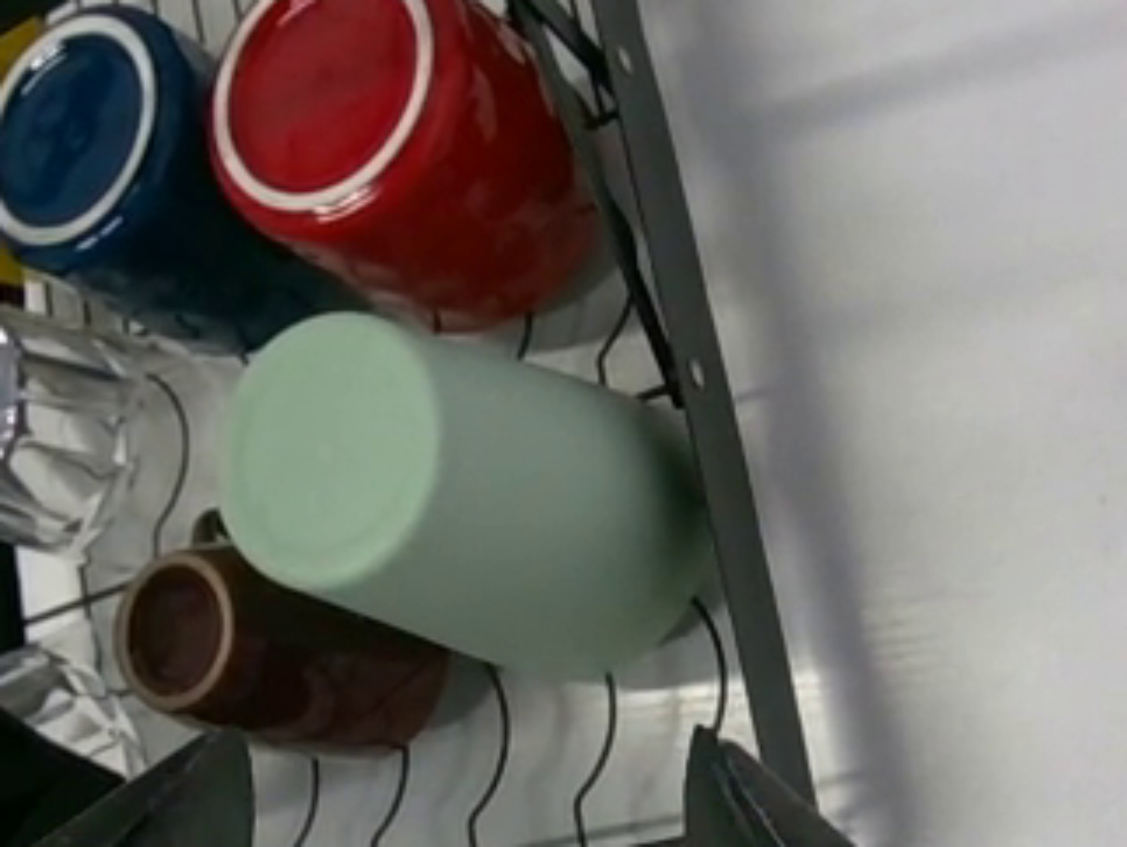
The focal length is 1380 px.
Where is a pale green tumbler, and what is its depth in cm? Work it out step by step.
Pixel: (488, 502)
Opposite edges: (418, 635), (510, 359)
Apparent span = √((510 − 418)² + (635 − 359)²) = 291 px
Physical span ≈ 6.6 cm
Depth = focal length × physical span / apparent span = 1380 × 6.6 / 291 = 31.3 cm
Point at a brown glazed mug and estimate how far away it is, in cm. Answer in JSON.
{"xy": [229, 649], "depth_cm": 35.3}
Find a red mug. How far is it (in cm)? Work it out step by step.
Pixel: (386, 131)
Opposite edges: (249, 221), (540, 76)
Apparent span = √((540 − 249)² + (221 − 76)²) = 325 px
Physical span ≈ 8.6 cm
Depth = focal length × physical span / apparent span = 1380 × 8.6 / 325 = 36.5 cm
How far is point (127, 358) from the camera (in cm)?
44.8
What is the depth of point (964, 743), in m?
0.376
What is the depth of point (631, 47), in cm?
40.1
